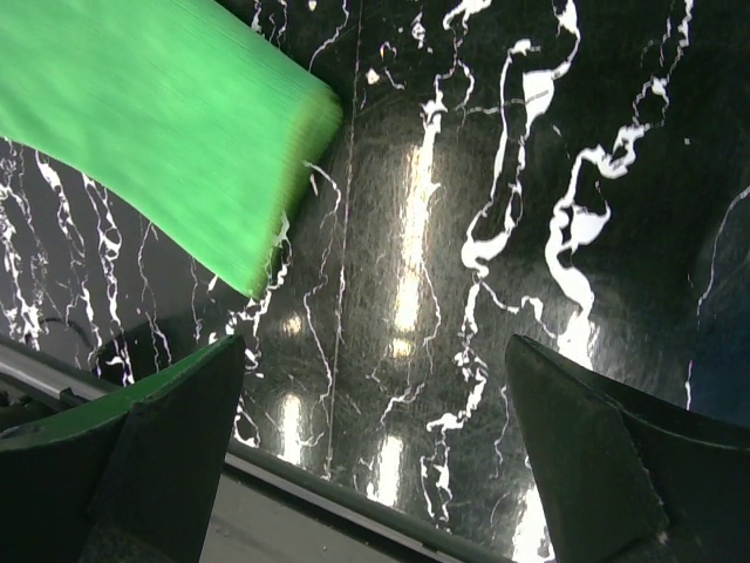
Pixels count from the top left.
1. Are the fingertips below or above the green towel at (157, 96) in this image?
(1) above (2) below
2
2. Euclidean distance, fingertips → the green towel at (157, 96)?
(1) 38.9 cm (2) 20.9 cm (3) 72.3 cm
2
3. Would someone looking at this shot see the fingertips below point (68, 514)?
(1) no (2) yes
1
